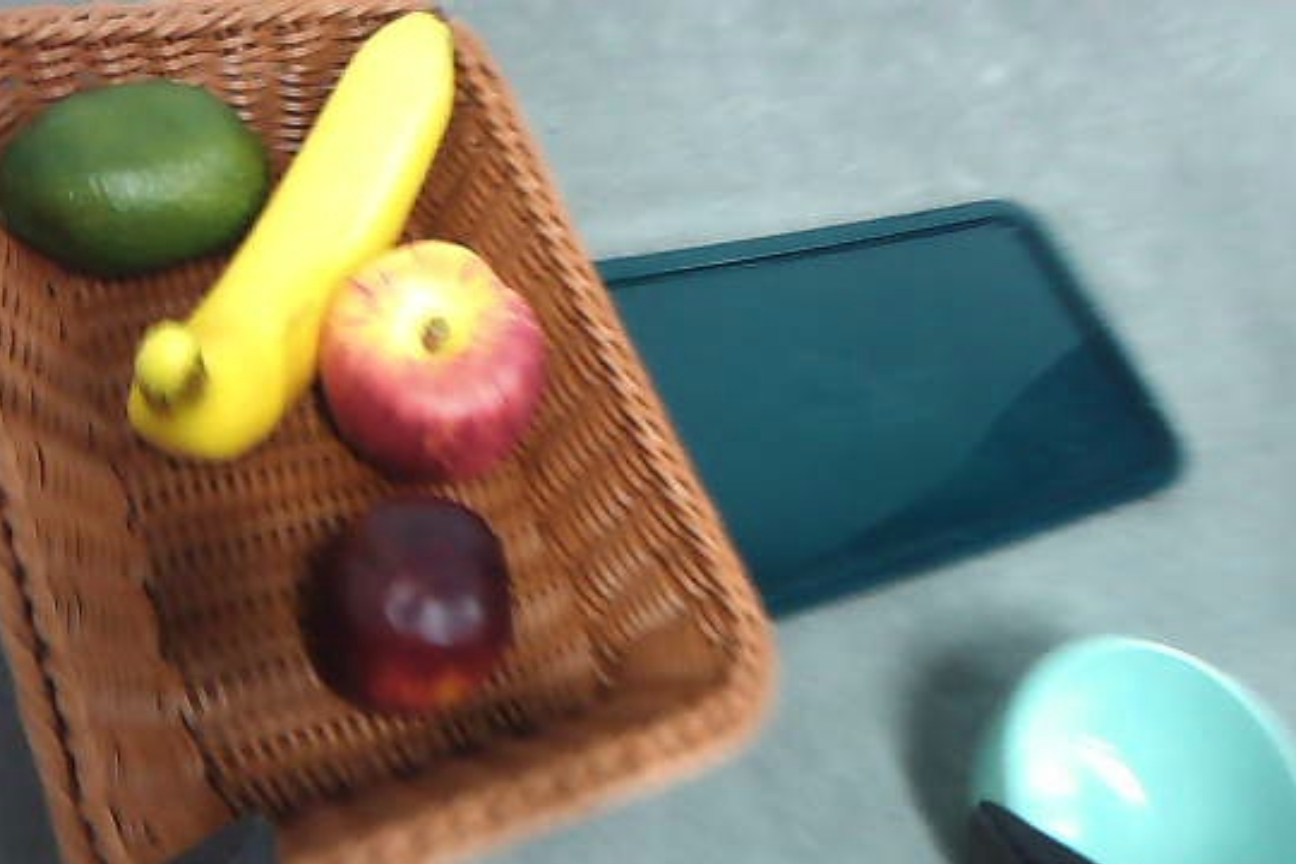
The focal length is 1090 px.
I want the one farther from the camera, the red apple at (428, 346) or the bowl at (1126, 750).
The bowl
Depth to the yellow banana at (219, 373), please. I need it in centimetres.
About 30 cm
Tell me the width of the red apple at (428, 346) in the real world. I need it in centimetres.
About 7 cm
